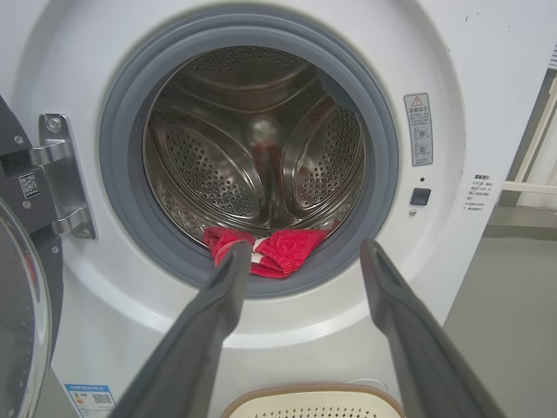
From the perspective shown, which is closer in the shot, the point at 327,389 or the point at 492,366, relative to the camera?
the point at 327,389

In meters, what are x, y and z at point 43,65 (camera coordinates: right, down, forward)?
(-0.219, -0.134, 0.278)

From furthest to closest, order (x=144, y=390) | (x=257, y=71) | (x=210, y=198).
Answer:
(x=210, y=198) → (x=257, y=71) → (x=144, y=390)

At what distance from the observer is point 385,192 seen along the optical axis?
0.34 m

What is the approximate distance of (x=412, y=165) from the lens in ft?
1.08

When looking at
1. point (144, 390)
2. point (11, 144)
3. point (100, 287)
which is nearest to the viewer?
point (144, 390)

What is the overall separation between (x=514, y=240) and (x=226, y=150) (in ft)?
4.81

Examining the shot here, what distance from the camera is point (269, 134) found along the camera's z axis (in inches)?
26.37

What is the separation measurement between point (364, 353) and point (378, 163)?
12.17 inches

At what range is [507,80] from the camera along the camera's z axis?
0.27 metres

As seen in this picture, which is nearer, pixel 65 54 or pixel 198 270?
pixel 65 54

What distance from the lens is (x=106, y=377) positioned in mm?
434

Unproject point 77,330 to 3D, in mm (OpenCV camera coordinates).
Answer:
(-275, 167, 393)

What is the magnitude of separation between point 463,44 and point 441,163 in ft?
0.41

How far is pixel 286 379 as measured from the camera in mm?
452

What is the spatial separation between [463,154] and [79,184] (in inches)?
17.07

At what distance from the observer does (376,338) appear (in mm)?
422

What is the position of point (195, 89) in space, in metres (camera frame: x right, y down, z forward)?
(-0.176, -0.257, 0.635)

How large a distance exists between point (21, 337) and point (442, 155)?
0.43 meters

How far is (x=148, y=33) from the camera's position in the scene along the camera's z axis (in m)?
0.27

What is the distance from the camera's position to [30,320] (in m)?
0.20

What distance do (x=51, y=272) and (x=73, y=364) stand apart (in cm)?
21.8

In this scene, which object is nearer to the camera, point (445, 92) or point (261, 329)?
point (445, 92)
